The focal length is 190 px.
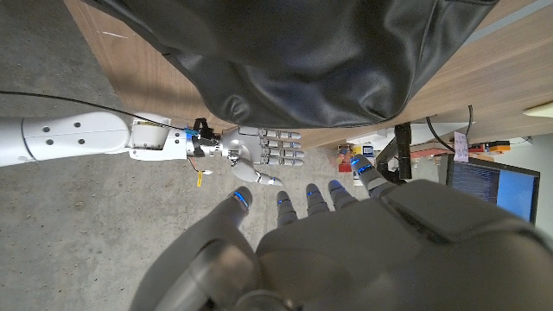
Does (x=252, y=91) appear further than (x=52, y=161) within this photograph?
No

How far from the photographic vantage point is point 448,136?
842 mm

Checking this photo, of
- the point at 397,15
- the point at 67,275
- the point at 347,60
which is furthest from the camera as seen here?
the point at 67,275

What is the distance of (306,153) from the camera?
3.668 feet

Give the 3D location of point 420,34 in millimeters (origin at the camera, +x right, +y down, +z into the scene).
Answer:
(129, -108, 173)

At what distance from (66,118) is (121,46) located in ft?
0.532

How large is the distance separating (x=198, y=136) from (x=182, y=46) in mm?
255

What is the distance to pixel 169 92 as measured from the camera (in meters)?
0.441

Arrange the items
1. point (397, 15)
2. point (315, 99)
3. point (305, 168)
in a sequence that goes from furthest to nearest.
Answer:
point (305, 168) → point (315, 99) → point (397, 15)

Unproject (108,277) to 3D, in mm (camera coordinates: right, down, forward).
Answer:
(-578, 354, 655)

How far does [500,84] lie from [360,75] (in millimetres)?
372

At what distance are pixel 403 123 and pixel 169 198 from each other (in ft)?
2.917

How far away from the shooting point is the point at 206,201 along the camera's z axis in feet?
2.718

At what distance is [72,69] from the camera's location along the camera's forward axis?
646 millimetres

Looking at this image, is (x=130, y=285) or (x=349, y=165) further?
(x=349, y=165)

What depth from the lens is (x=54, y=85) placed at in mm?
621

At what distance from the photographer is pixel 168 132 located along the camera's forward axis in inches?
16.24

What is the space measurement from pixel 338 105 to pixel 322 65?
0.234 ft

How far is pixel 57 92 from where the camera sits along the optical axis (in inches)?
24.59

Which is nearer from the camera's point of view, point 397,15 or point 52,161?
point 397,15

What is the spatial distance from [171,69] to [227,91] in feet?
0.520

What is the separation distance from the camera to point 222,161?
879 mm

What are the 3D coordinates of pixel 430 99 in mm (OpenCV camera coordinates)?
(354, -139, 442)
